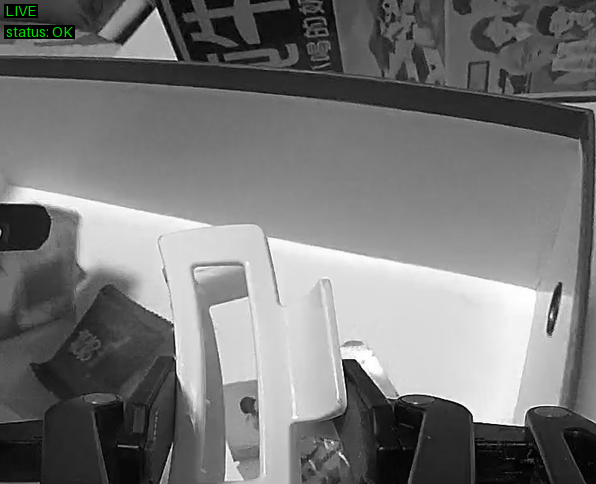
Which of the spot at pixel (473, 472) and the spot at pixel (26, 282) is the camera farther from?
The spot at pixel (26, 282) is the farther one.
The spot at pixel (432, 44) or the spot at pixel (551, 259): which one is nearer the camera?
The spot at pixel (551, 259), by the look of it.
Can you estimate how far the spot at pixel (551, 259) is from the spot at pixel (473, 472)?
7.3 inches or so.
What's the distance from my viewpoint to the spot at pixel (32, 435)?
Its depth is about 3.4 inches.
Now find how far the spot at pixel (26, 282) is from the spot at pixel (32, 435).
My estimate is 7.1 inches.
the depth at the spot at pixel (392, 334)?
10.9 inches, roughly.
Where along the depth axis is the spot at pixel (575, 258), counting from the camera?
Approximately 6.7 inches.
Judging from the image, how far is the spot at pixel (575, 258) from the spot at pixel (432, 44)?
Roughly 7.1 inches.
